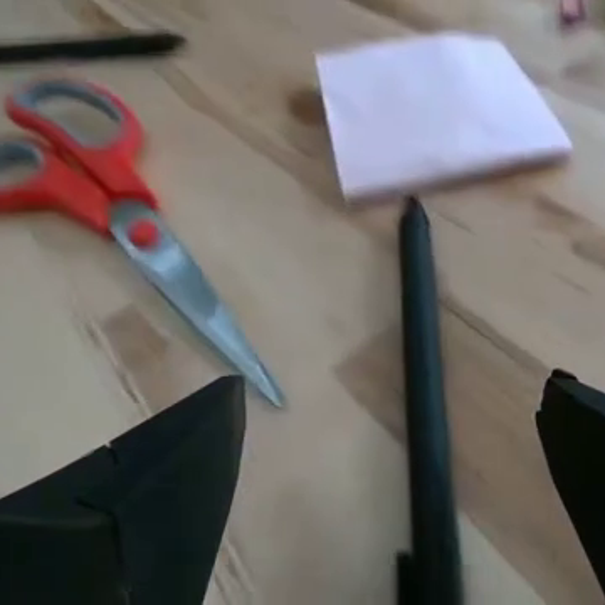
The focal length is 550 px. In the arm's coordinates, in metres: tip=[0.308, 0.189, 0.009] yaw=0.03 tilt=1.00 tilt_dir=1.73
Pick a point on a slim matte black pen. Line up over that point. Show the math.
Slim matte black pen: at (420, 352)
Spot straight below the gripper: (409, 430)
Error right in the image ≈ 0.005 m
Error up in the image ≈ 0.019 m
Image right, in the arm's axes = (cos(yaw), sin(yaw)) = (cos(0.03), sin(0.03)) = (1.000, 0.030)
Image up, in the arm's axes = (-sin(yaw), cos(yaw)) = (-0.030, 1.000)
Move = error right × image right + error up × image up = 0.005 × (1.000, 0.030) + 0.019 × (-0.030, 1.000) = (0.004, 0.019) m
Goal = tip + move = (0.308, 0.189) + (0.004, 0.019) = (0.312, 0.208) m
Distance to move = √(0.004² + 0.019²) = 0.019 m
Lined up before the move (within 0.02 m)? 0.019 < 0.02, so yes
